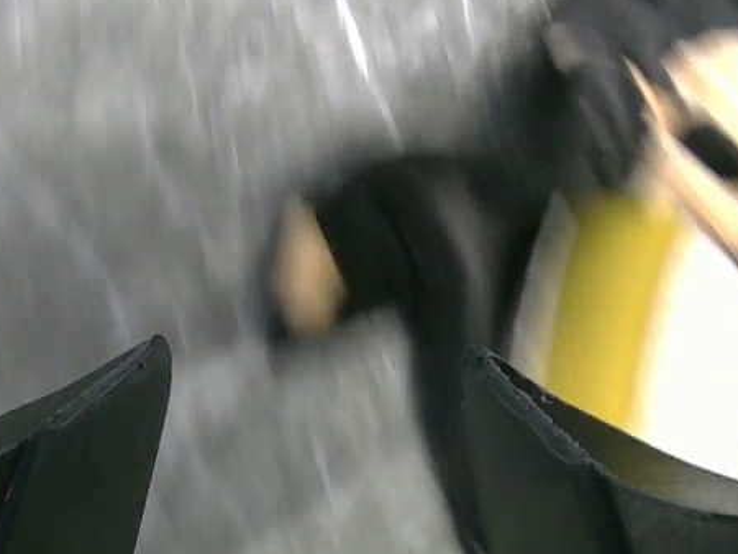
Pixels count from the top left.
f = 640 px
Find the distance between the surface at [40, 459] and the surface at [255, 0]. [millimetres] No need to be exact.
=> 176
Find the distance between the surface at [195, 90] and the surface at [266, 248]. [millimetres] No need to be exact.
=> 56
Find the distance between the surface at [105, 89] and the surface at [251, 235]. [millimetres] No need to be exact.
=> 64
Which is closer: the surface at [40, 459], the surface at [195, 90]?
=> surface at [40, 459]
Estimate depth: the surface at [255, 0]. [millimetres] No need to be exact.
=> 215
The surface at [266, 248] vs the surface at [22, 308], which is nearer the lens?
=> surface at [22, 308]
How far is the surface at [105, 89] from where the picture was taken? [millimetres] No need to be exact.
=> 189
